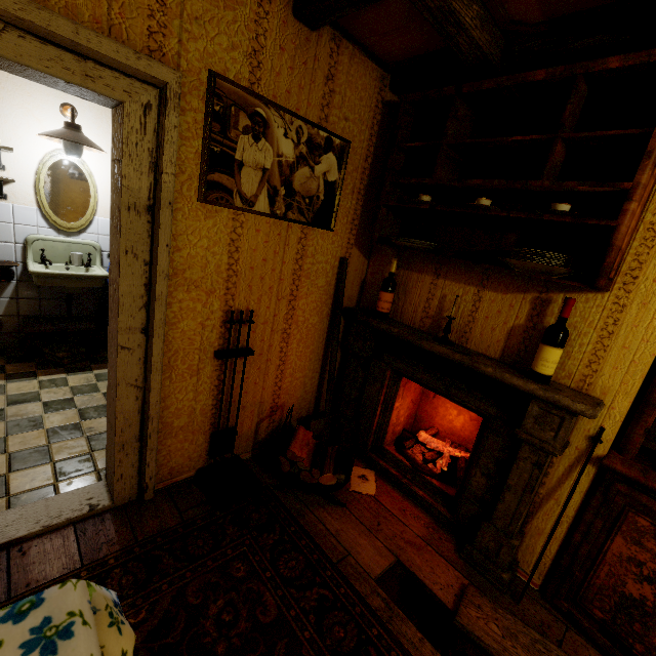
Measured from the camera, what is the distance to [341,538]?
2.04 meters

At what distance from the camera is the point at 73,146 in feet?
9.85

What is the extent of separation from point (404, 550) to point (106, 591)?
171cm

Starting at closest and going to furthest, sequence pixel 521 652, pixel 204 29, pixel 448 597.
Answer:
pixel 204 29, pixel 521 652, pixel 448 597

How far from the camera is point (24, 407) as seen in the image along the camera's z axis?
8.57 feet

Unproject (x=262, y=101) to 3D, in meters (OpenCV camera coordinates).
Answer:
(-0.35, -1.21, 1.75)

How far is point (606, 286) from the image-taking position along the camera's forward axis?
1.55 meters

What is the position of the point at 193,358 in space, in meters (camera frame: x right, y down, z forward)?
(-0.81, 0.18, 1.97)

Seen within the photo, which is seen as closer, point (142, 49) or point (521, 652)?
point (142, 49)

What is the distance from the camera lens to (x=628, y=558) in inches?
63.6

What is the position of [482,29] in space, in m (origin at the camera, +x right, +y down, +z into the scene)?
(0.75, -1.45, 1.59)

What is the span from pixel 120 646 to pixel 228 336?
147cm

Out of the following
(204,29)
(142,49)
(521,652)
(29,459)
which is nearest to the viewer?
(142,49)

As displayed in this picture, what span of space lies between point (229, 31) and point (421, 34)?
3.48 feet

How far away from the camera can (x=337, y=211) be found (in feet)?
7.66

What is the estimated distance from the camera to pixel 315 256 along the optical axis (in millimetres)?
2352

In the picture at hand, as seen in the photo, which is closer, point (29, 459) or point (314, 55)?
point (314, 55)

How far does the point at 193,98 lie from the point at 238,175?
1.24ft

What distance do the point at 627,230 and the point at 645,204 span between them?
24 centimetres

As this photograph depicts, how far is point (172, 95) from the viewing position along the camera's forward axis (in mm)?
1442

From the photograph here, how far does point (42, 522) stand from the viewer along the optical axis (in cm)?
174

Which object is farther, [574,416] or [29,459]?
[29,459]

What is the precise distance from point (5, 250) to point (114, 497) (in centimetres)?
286
